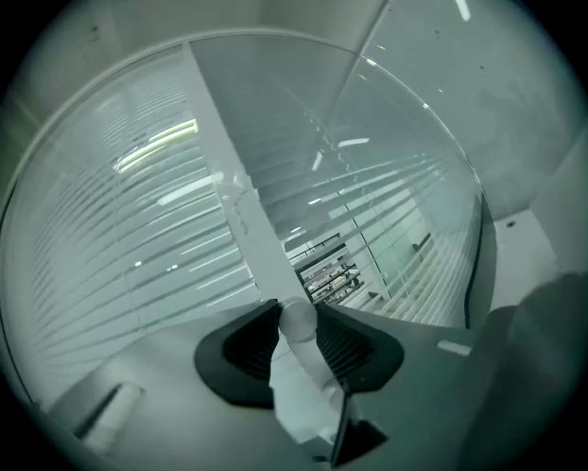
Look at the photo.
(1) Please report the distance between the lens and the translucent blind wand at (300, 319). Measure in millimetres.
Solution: 100
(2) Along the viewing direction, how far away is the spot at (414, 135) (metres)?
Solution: 0.320
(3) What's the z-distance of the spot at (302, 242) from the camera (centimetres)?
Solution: 15.6
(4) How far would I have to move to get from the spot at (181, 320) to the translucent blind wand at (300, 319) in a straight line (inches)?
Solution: 4.7
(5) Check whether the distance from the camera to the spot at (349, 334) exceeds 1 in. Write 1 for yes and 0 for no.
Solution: 1
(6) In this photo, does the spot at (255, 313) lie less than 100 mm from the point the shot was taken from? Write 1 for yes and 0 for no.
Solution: 1
